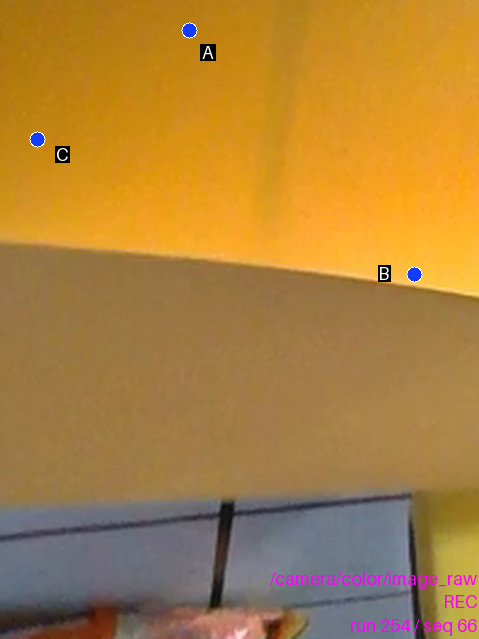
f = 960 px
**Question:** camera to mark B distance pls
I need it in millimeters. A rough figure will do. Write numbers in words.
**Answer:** one hundred seventy-six millimetres

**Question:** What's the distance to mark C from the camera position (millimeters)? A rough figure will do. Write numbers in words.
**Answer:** one hundred thirty-eight millimetres

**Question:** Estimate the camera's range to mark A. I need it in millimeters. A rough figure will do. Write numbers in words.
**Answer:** one hundred twenty-five millimetres

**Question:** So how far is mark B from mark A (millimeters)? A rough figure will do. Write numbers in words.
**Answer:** seventy millimetres

